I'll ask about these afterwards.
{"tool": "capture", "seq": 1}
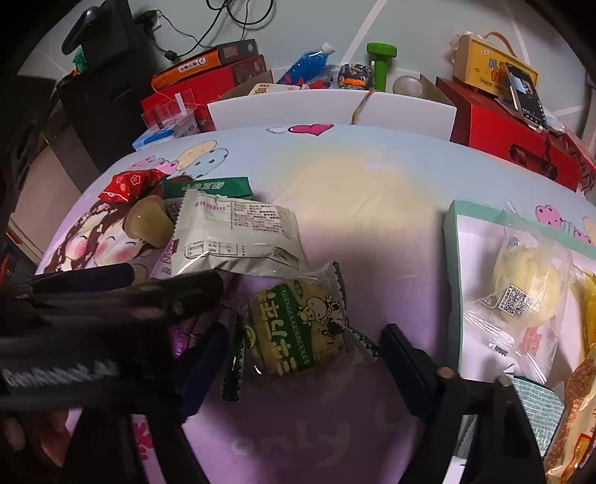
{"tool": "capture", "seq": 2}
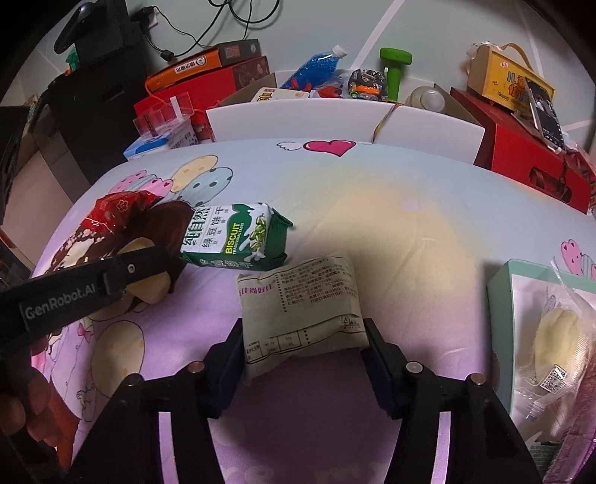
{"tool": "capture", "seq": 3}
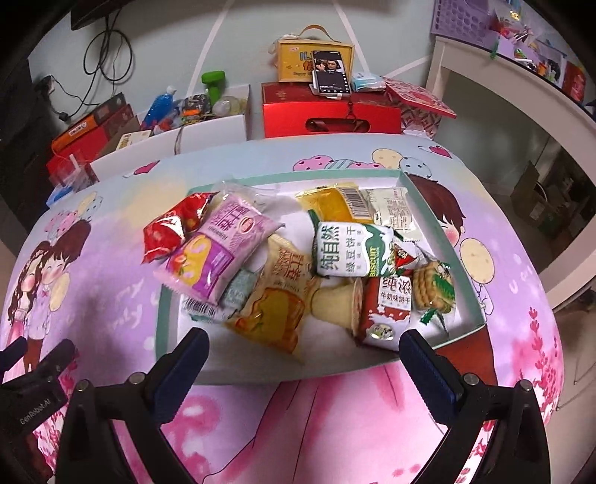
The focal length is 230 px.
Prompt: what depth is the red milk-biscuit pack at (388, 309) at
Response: The depth is 7.0 in.

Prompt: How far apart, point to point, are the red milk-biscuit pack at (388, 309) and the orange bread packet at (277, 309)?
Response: roughly 3.5 in

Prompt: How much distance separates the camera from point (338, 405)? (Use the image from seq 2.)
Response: Roughly 3.9 in from the viewpoint.

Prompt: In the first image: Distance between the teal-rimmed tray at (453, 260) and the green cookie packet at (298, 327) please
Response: Straight line: 3.9 in.

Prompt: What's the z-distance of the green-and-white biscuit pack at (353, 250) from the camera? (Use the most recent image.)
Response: The depth is 6.7 in.

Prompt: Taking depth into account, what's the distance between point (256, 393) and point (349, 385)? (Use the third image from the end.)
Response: Straight line: 2.0 in.

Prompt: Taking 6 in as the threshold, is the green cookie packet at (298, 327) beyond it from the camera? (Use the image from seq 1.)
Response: Nope

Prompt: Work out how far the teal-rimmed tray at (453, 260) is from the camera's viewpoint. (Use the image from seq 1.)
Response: I'd say 4.7 in.

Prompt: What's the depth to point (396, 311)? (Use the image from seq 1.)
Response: It's roughly 4.9 in from the lens.

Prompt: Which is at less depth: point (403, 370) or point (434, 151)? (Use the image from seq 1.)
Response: Point (403, 370).

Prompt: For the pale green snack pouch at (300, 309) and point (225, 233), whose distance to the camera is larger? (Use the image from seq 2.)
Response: Point (225, 233) lies farther out.

